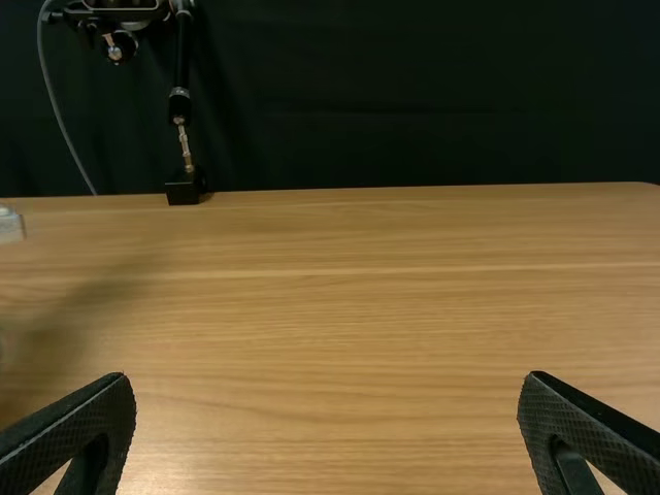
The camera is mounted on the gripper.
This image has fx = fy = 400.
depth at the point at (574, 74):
62cm.
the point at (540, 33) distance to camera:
59cm.
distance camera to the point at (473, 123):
66cm.
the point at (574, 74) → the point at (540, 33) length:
9cm.
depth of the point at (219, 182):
74cm.
